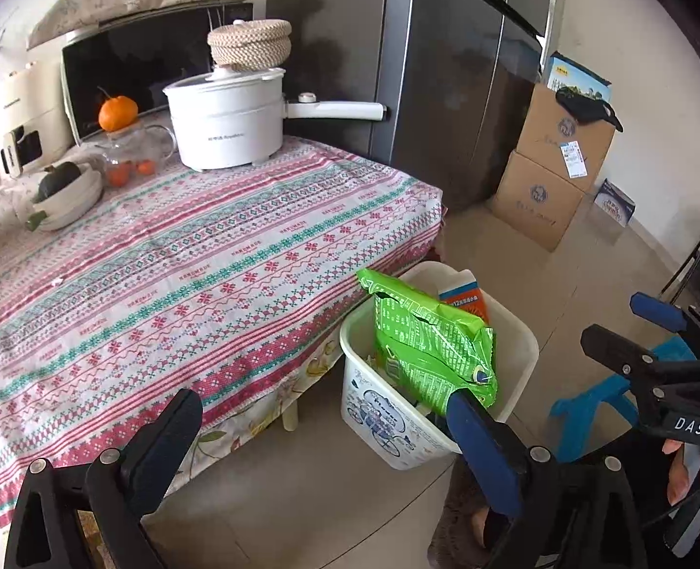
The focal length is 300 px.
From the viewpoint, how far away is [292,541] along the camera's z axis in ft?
1.150

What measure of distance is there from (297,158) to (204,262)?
31.9 centimetres

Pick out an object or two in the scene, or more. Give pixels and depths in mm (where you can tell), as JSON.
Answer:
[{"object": "blue stool", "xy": [594, 402]}, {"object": "white plastic bin", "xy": [379, 416], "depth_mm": 372}, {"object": "white pot", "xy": [226, 119], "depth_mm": 418}, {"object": "dark fridge", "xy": [457, 75], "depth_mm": 593}, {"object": "patterned cloth", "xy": [179, 280], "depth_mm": 306}, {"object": "bowl", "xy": [67, 197]}]

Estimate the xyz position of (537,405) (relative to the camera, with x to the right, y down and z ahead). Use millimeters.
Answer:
(459, 277, 577)

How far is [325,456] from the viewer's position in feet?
1.535

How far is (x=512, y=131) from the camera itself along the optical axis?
0.999 m

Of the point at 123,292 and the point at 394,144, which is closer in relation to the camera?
the point at 123,292

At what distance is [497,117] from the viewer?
85.1 cm

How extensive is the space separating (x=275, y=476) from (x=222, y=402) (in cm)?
29.5

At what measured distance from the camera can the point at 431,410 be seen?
315mm

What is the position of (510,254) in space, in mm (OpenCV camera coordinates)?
(589, -119, 982)

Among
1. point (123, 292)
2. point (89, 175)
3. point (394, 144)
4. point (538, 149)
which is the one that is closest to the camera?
point (123, 292)

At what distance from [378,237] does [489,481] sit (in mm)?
333

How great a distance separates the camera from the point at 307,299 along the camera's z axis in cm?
30.5

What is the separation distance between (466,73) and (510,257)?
63.6 centimetres

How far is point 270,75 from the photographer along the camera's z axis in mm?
404

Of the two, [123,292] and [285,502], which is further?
[285,502]

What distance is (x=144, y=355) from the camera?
9.16 inches
